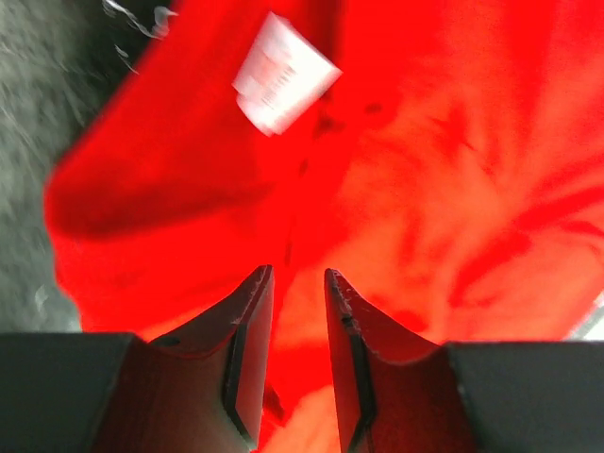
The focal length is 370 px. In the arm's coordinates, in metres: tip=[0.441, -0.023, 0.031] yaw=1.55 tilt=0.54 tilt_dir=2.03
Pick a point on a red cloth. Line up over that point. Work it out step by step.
Red cloth: pixel (441, 179)
Where the gripper would land: (276, 247)
Error right in the picture ≈ 0.095 m
Error up in the picture ≈ 0.013 m
Picture right, in the arm's axes = (cos(yaw), sin(yaw)) = (cos(1.55), sin(1.55)) = (0.021, 1.000)
Picture up, in the arm's axes = (-sin(yaw), cos(yaw)) = (-1.000, 0.021)
Move = error right × picture right + error up × picture up = 0.095 × (0.021, 1.000) + 0.013 × (-1.000, 0.021) = (-0.011, 0.095) m
Goal = tip + move = (0.441, -0.023) + (-0.011, 0.095) = (0.430, 0.072) m
Length of the move = √((-0.011)² + 0.095²) = 0.096 m
Lined up to begin with (within 0.02 m)? 0.096 ≥ 0.02, so no
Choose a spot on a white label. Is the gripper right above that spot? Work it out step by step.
White label: pixel (284, 75)
Where the gripper would land: (276, 247)
Error right in the picture ≈ -0.001 m
Error up in the picture ≈ 0.076 m
Picture right, in the arm's axes = (cos(yaw), sin(yaw)) = (cos(1.55), sin(1.55)) = (0.021, 1.000)
Picture up, in the arm's axes = (-sin(yaw), cos(yaw)) = (-1.000, 0.021)
Move = error right × picture right + error up × picture up = -0.001 × (0.021, 1.000) + 0.076 × (-1.000, 0.021) = (-0.076, 0.001) m
Goal = tip + move = (0.441, -0.023) + (-0.076, 0.001) = (0.365, -0.022) m
Length of the move = √((-0.076)² + 0.001²) = 0.076 m
Lined up (within 0.02 m)? 0.076 ≥ 0.02, so no
